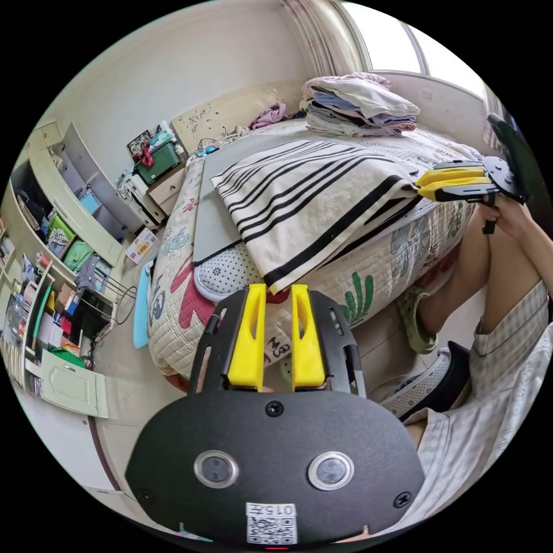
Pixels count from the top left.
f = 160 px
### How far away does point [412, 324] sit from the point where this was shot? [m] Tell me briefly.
Along the camera's viewing axis, point [412, 324] is 0.678 meters out.

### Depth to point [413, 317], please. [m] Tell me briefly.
Point [413, 317] is at a depth of 0.667 meters.

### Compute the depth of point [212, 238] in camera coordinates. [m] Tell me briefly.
Measured from the camera, point [212, 238] is 0.323 meters away.

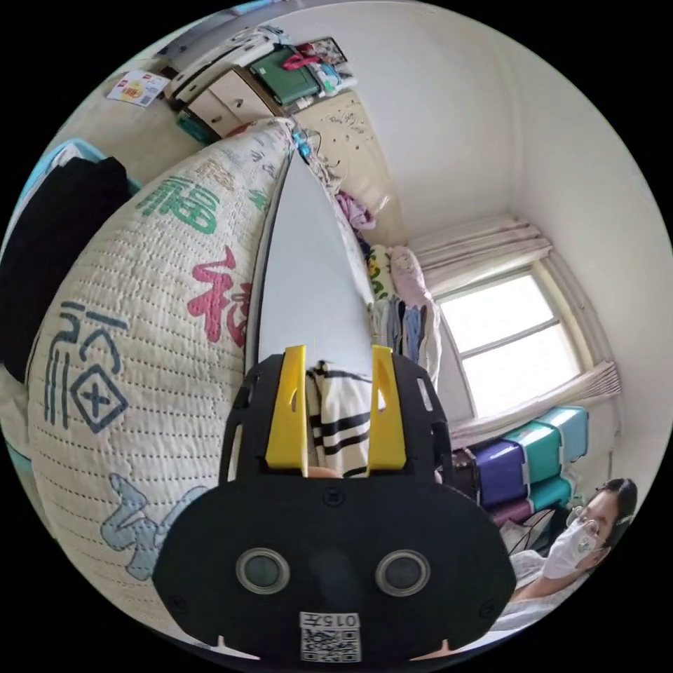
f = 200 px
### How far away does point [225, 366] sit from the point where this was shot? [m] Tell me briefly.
Along the camera's viewing axis, point [225, 366] is 0.186 meters out.

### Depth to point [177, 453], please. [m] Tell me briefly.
Point [177, 453] is at a depth of 0.106 meters.

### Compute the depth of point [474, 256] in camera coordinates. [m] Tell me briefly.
Measured from the camera, point [474, 256] is 2.349 meters away.

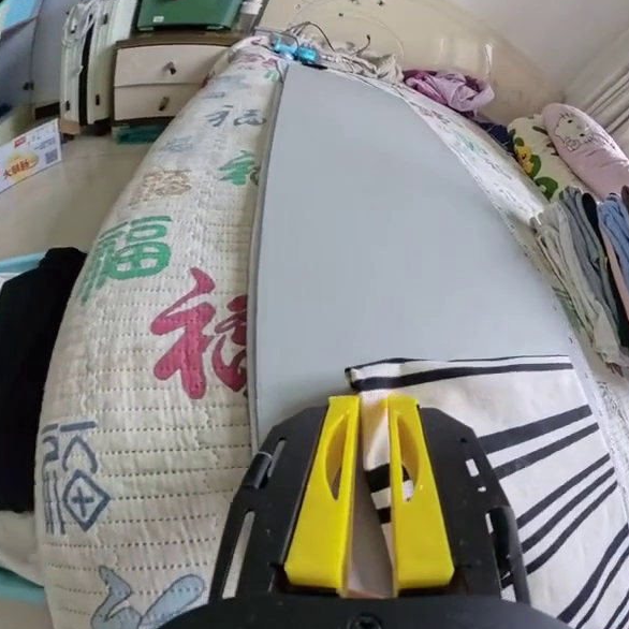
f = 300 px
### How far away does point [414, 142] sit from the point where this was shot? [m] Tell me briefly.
Along the camera's viewing axis, point [414, 142] is 0.825 meters out.

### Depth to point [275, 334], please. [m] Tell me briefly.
Point [275, 334] is at a depth of 0.278 meters.

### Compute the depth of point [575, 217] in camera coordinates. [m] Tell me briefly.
Measured from the camera, point [575, 217] is 0.666 meters away.

